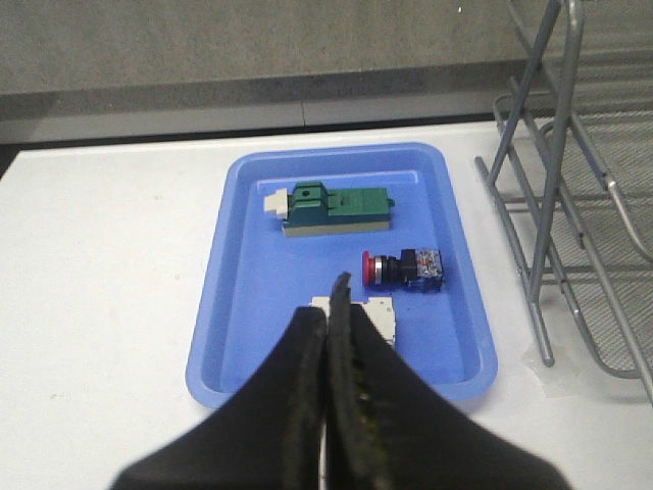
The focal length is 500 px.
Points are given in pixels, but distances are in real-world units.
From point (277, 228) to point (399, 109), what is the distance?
0.241 m

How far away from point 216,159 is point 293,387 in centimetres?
61.1

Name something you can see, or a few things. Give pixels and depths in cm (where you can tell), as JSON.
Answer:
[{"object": "white block", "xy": [380, 317]}, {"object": "blue tray", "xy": [246, 338], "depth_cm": 47.5}, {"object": "button", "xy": [405, 270], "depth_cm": 48.1}, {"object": "green block", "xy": [337, 207], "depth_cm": 54.2}]

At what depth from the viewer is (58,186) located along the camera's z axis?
65.3 centimetres

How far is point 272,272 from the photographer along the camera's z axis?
1.728 feet

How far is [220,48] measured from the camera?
0.657m

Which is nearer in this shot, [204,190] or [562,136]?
[562,136]

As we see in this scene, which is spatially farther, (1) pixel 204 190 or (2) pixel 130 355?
(1) pixel 204 190

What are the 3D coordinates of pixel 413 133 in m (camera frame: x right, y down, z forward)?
(0.116, -0.120, 0.672)

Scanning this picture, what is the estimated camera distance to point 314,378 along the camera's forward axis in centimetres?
8.8

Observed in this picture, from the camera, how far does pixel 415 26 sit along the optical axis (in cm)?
63.6

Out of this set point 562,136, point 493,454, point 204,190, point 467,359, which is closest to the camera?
point 493,454

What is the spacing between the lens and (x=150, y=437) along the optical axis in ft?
1.392

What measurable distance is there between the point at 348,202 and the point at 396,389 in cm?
47.1

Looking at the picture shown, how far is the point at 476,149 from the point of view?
0.640m

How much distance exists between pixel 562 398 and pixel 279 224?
328mm

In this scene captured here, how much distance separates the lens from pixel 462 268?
47.8 centimetres

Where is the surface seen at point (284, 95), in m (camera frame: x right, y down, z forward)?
(-0.056, -0.164, 0.648)
